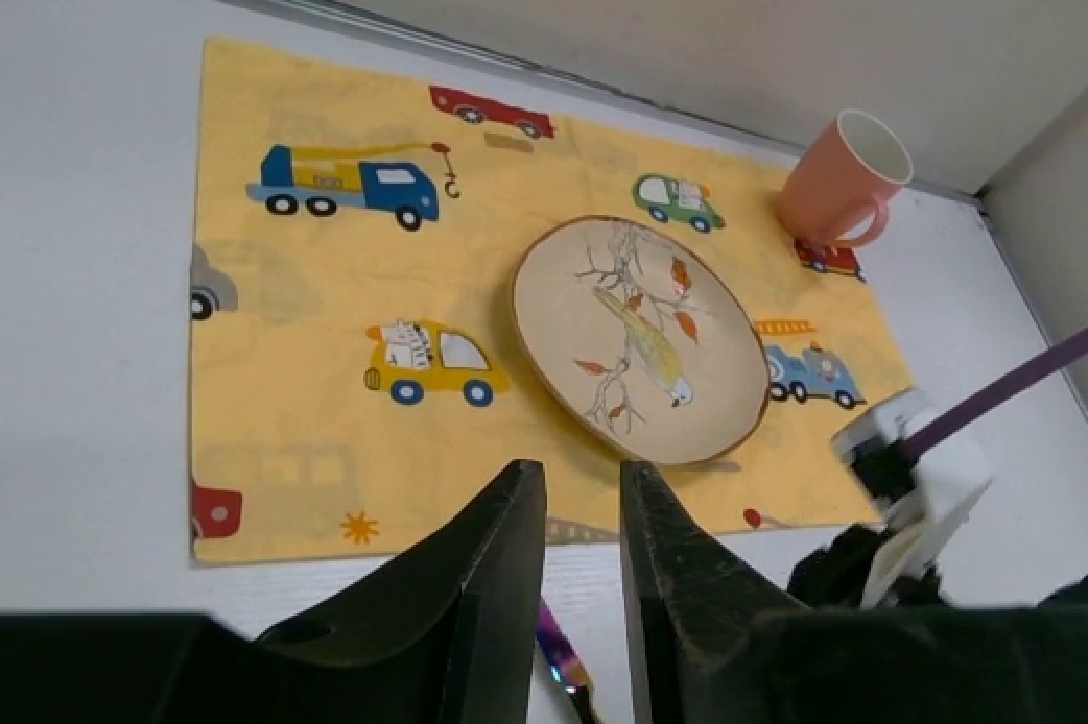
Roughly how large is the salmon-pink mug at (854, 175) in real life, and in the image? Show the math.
Physical span ~ 11.7 cm
Opposite edges: (810, 243), (886, 128)
Span in the image = sqrt((886 - 810)**2 + (243 - 128)**2) = 138 px
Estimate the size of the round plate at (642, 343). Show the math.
Physical span ~ 19.5 cm
Opposite edges: (538, 239), (741, 442)
Span in the image = sqrt((741 - 538)**2 + (442 - 239)**2) = 287 px
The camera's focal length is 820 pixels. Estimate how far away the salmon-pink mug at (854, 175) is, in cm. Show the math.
Distance from the camera = focal length * physical span / span in the image = 820 * 11.7 / 138 = 69.5 cm
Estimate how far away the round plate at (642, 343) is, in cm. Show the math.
Distance from the camera = focal length * physical span / span in the image = 820 * 19.5 / 287 = 55.7 cm
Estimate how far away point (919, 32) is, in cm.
76.9
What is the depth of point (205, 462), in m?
0.40
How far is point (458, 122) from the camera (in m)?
0.60
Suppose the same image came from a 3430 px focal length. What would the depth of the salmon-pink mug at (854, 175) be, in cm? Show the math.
Distance from the camera = focal length * physical span / span in the image = 3430 * 11.7 / 138 = 290.8 cm
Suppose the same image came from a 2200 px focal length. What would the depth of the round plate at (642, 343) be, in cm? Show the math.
Distance from the camera = focal length * physical span / span in the image = 2200 * 19.5 / 287 = 149.5 cm
